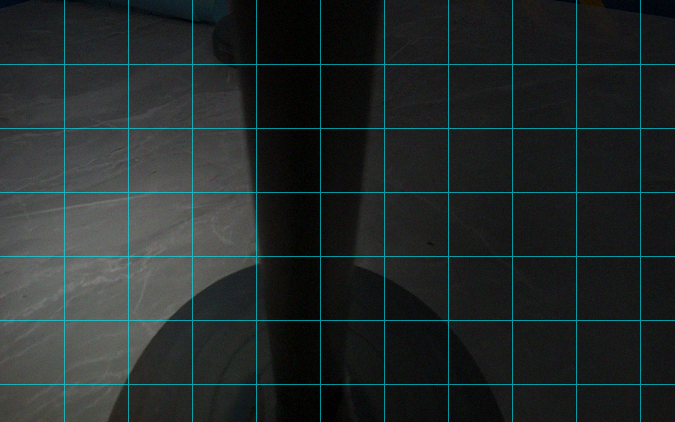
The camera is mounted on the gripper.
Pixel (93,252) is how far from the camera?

16.5 cm.

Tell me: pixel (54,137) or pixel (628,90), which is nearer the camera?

Pixel (54,137).

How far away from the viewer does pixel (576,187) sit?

22.0 cm.

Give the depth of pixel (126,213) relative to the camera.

18.2 cm.

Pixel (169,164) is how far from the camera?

21.0 cm.

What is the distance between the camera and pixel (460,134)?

25.0 cm.

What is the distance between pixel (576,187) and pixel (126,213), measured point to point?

23.2 cm.

